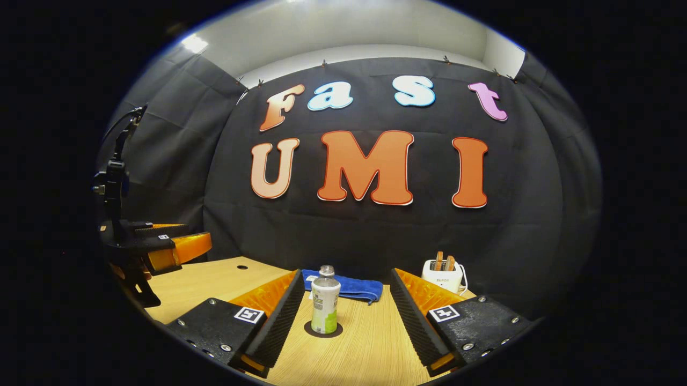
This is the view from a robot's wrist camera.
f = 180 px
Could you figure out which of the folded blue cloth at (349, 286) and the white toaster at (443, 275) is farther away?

the folded blue cloth

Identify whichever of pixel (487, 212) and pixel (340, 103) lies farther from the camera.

pixel (340, 103)

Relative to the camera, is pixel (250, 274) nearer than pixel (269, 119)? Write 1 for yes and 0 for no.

1

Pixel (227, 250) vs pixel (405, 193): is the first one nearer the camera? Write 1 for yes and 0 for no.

0

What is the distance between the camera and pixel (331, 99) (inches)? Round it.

28 inches

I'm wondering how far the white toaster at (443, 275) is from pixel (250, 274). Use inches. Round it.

30 inches

